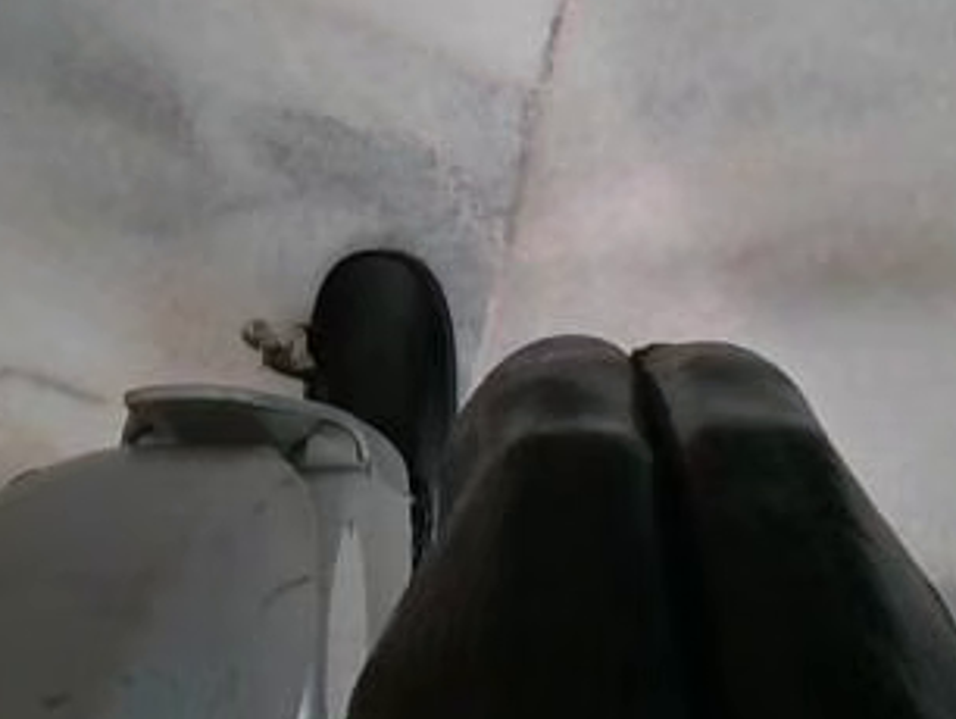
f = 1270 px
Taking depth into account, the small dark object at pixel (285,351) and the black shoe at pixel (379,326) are 5 cm apart.
